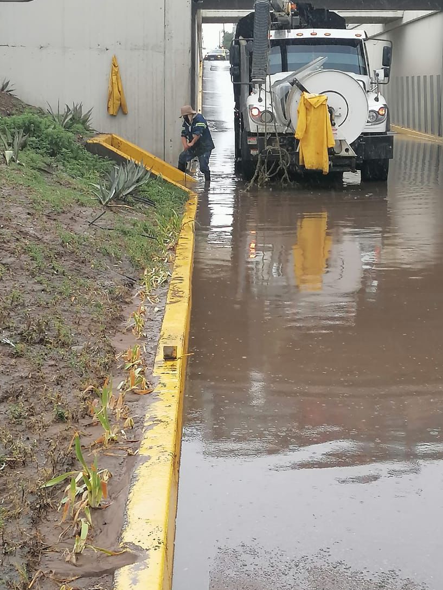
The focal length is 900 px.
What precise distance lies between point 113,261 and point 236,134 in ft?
38.0

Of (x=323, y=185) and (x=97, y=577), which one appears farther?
(x=323, y=185)

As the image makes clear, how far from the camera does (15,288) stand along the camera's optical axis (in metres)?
5.95

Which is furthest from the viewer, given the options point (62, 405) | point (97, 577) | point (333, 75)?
point (333, 75)

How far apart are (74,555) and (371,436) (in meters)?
2.13

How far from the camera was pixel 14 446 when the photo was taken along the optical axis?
4094mm

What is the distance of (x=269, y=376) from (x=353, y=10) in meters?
28.3

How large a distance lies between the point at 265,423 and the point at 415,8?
89.6ft

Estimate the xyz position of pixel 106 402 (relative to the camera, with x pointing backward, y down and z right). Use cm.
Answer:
(-445, 53, -57)

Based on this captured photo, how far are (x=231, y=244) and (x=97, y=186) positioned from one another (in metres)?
1.74

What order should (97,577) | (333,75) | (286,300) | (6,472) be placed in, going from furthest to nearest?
(333,75) → (286,300) → (6,472) → (97,577)

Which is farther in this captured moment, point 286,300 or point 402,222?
point 402,222

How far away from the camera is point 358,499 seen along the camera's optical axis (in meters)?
4.26

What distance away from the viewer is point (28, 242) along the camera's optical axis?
698cm

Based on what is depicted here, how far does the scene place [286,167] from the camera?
49.9 ft

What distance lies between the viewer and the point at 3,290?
230 inches

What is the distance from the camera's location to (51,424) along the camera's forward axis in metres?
4.52

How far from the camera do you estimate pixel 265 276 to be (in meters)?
8.76

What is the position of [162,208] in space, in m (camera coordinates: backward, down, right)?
(-11.25, -1.08, -0.74)

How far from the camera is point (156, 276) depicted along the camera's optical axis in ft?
26.1

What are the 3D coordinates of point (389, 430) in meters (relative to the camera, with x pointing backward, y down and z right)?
(-5.06, 0.76, 0.94)

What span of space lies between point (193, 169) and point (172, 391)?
1424 cm

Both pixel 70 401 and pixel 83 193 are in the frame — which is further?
pixel 83 193
